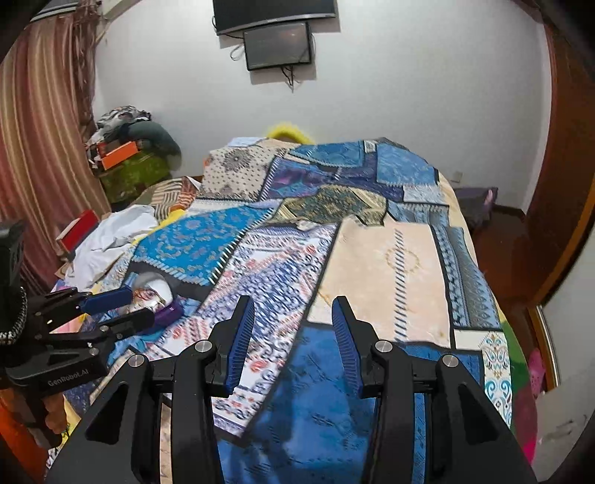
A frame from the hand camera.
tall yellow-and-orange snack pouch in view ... No
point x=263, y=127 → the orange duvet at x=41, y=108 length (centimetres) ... No orange duvet visible
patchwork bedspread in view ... Yes
